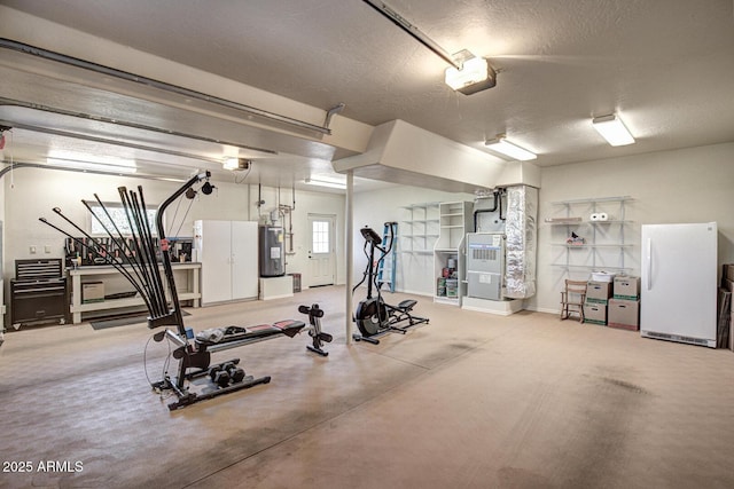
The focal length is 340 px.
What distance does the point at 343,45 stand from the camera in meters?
2.35

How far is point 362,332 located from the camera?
4789 millimetres

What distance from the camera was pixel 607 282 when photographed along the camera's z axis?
5.55 m

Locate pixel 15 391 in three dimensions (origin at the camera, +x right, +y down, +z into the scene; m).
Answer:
(-3.23, 1.35, 3.16)

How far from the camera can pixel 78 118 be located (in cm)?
341

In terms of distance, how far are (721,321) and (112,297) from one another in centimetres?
940

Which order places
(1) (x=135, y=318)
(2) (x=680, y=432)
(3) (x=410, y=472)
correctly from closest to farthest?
(3) (x=410, y=472)
(2) (x=680, y=432)
(1) (x=135, y=318)

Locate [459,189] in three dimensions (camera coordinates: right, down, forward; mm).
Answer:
(1696, -1012, 6320)

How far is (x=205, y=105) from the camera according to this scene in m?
2.85

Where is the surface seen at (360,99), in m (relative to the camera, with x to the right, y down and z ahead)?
(-0.06, -1.40, 3.31)

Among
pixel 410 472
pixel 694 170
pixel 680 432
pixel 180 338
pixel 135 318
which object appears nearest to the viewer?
pixel 410 472

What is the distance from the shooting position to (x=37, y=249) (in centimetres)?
584

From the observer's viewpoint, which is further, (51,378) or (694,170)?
(694,170)

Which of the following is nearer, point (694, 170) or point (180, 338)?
point (180, 338)

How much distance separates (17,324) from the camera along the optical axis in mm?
5215

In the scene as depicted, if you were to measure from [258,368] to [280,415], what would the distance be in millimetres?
1112

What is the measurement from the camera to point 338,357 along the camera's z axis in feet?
13.5

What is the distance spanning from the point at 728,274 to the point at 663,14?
14.3 feet

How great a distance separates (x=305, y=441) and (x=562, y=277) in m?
5.67

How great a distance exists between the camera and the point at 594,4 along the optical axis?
1960 millimetres

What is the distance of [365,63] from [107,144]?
396 cm

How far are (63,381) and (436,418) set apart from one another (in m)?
3.61

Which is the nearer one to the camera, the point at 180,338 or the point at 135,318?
the point at 180,338
